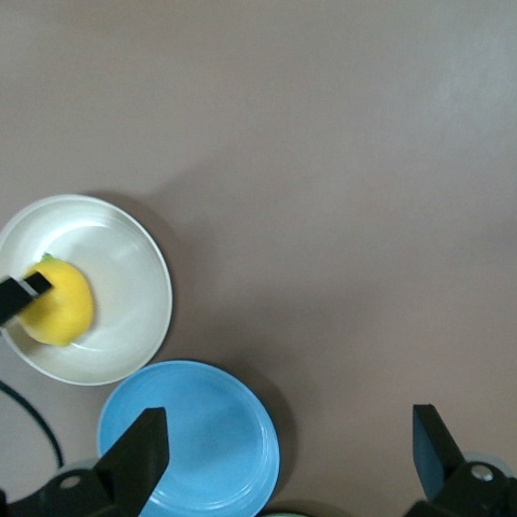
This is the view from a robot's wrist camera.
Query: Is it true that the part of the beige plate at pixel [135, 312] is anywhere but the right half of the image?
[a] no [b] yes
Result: [b] yes
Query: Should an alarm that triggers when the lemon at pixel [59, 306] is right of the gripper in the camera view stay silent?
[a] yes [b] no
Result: [a] yes
